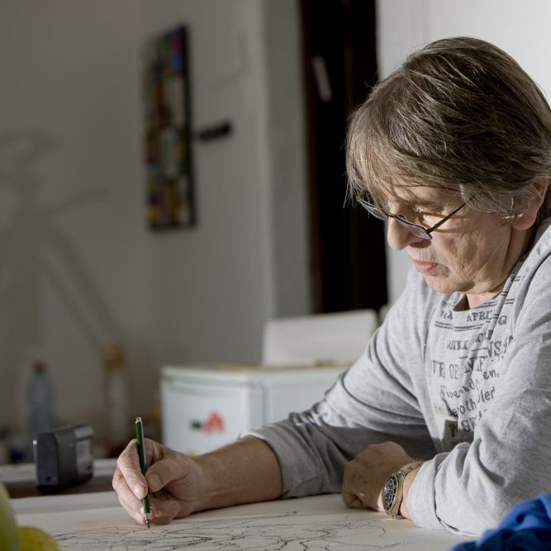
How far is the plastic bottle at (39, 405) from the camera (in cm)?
464.1
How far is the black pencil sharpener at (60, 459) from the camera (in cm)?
143.8
